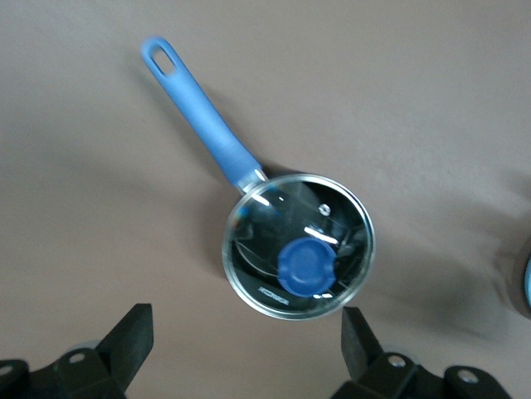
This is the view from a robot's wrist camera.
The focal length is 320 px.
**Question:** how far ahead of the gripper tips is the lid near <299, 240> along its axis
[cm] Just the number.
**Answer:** 15.2

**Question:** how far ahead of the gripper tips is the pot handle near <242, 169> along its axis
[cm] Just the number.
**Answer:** 18.3

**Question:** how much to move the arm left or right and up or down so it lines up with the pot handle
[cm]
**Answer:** 1.7 to the left; 8.1 up

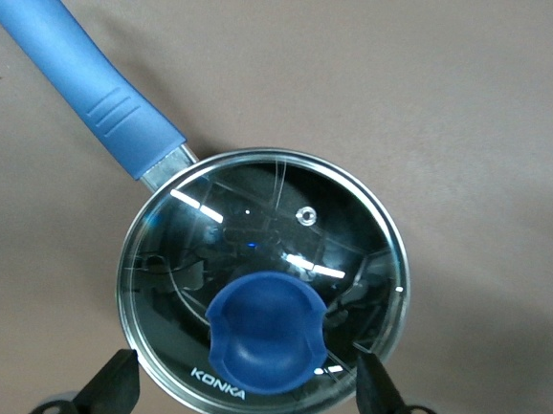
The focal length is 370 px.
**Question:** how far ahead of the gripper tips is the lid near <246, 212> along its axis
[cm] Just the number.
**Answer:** 7.5

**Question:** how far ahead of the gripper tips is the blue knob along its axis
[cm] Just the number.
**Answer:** 1.6

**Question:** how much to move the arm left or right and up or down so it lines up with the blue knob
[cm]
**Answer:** 0.8 to the right; 0.5 up

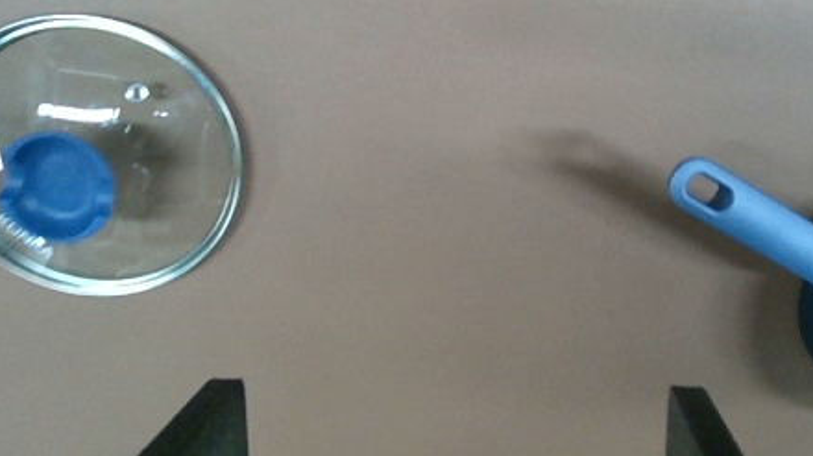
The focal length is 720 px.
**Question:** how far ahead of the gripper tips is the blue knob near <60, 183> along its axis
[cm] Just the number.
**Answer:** 21.7

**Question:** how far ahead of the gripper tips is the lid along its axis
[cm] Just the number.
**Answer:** 21.4

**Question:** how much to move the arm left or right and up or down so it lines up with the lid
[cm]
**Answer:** 20.8 to the left; 4.7 up

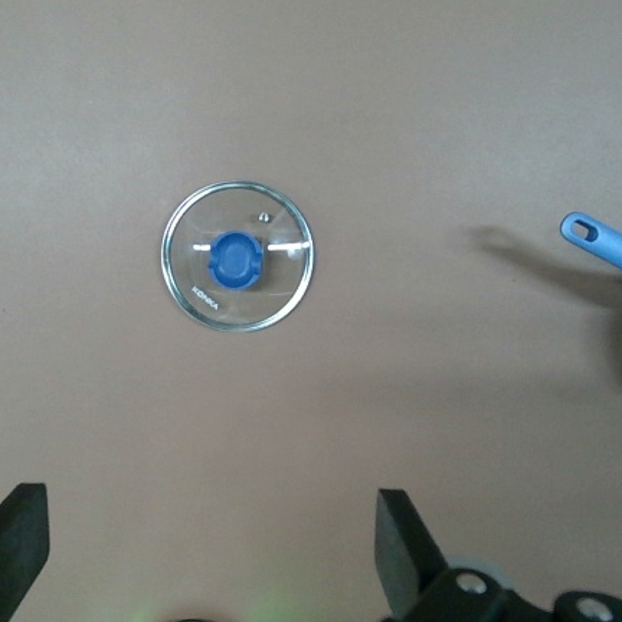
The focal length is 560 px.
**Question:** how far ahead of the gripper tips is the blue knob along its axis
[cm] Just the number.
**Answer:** 43.5

